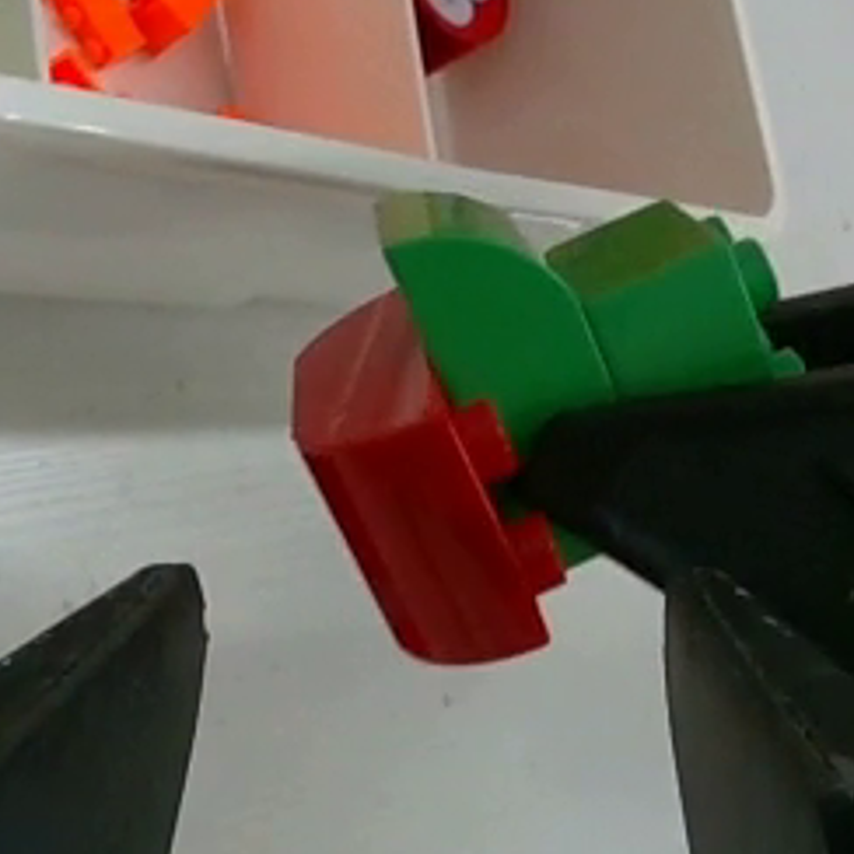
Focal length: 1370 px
If the green brick at 673,295 and the red lego at 407,463 traded places in a tray, with the red lego at 407,463 moving to where the green brick at 673,295 is, which way in the image would the red lego at 407,463 move, right or left?
[A] left
[B] right
B
Cropping steadily from the right border, which object starts losing pixels first: the green brick at 673,295 or the red lego at 407,463?
[A] the green brick
[B] the red lego
A
Suppose you tipped the photo onto its side so its top edge faced right. Which of the red lego at 407,463 or the green brick at 673,295 would sit nearer the left edge?
[A] the green brick
[B] the red lego
B
